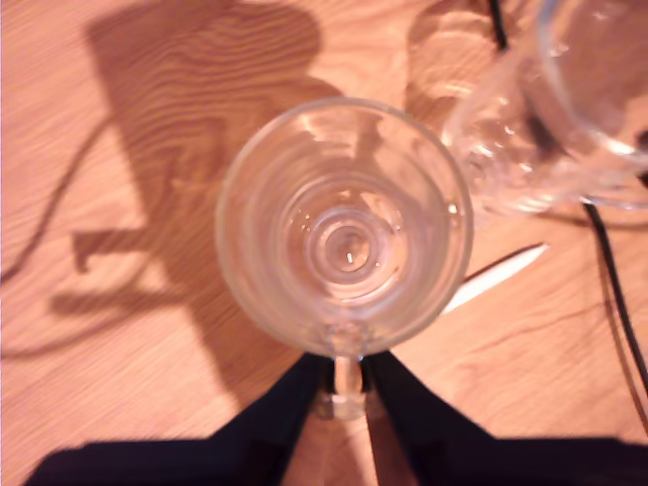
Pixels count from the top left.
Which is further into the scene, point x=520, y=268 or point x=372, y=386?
point x=520, y=268
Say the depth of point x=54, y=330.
0.221 m
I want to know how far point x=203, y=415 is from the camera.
0.230 m
